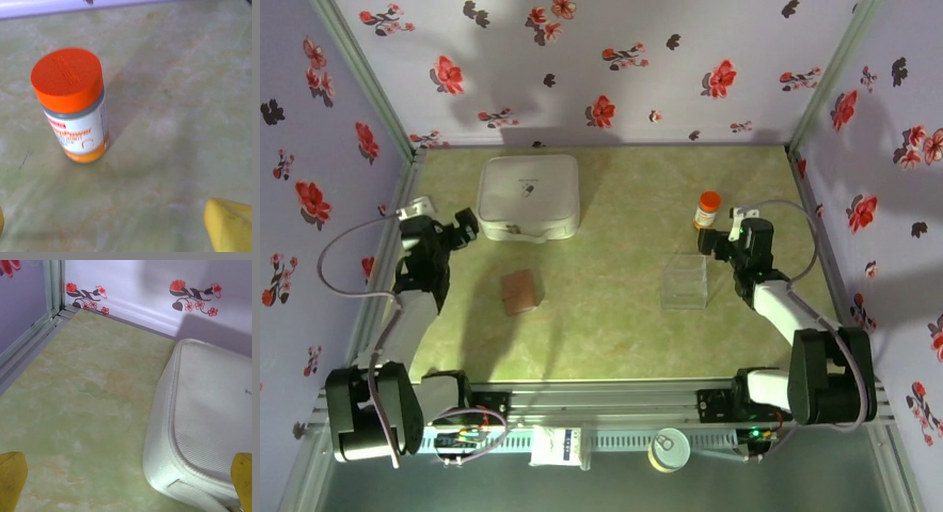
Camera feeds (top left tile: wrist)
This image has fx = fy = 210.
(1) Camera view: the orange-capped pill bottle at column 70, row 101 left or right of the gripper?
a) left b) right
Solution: a)
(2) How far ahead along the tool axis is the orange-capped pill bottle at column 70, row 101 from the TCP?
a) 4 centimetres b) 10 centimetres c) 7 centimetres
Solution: c)
